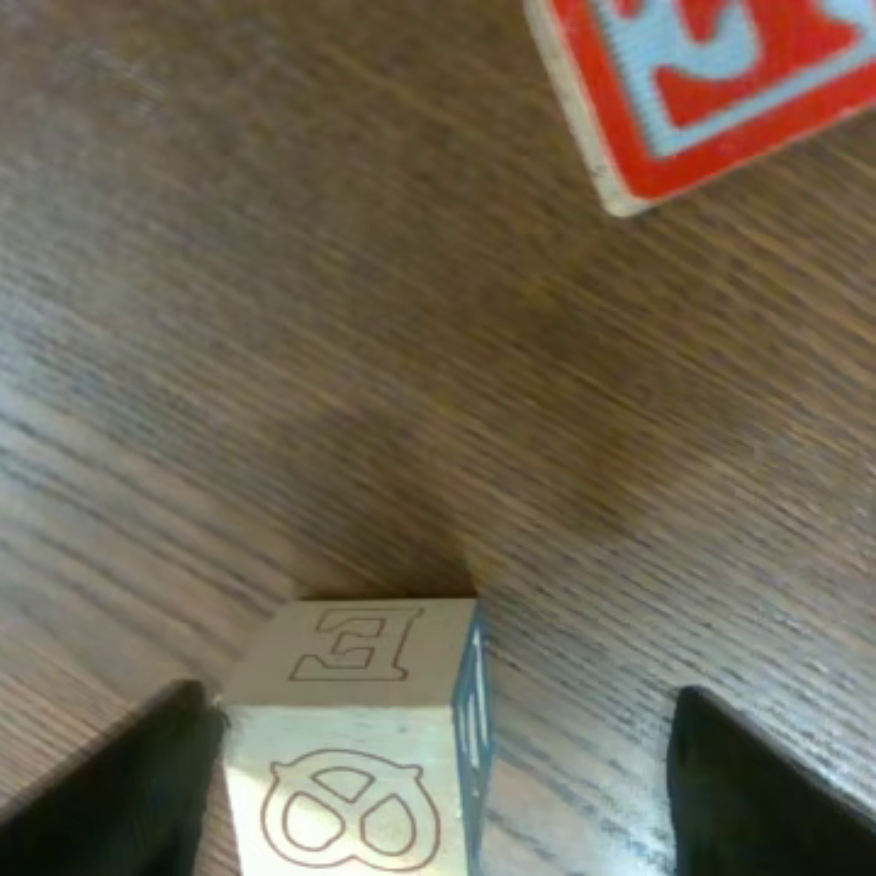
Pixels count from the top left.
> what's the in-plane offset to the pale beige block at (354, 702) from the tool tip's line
0.010 m to the left / 0.001 m up
